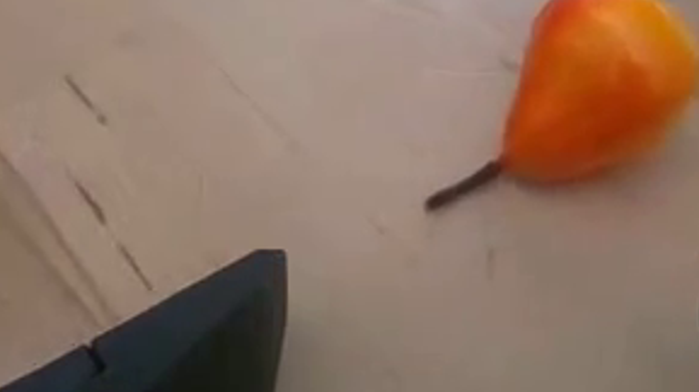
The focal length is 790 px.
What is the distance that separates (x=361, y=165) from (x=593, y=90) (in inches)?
1.65

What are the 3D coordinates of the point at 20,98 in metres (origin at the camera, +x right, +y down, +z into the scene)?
(-0.058, -0.018, 0.145)

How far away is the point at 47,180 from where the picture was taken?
0.135m

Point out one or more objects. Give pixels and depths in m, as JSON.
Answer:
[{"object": "small orange-red pear-shaped fruit", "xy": [601, 78], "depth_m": 0.119}]

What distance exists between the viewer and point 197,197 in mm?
133

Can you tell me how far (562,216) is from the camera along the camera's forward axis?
132 mm

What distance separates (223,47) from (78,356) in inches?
3.47

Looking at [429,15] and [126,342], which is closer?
[126,342]

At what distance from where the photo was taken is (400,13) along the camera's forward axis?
16.1 cm

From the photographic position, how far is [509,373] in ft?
0.382

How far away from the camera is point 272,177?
0.446 feet

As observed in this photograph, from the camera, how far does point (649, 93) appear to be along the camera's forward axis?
0.386ft

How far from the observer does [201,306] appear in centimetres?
8.8

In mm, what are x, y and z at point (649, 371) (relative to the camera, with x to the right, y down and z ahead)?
(46, 27, 117)

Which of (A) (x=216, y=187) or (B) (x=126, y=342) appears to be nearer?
(B) (x=126, y=342)

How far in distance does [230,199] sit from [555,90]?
0.184 ft
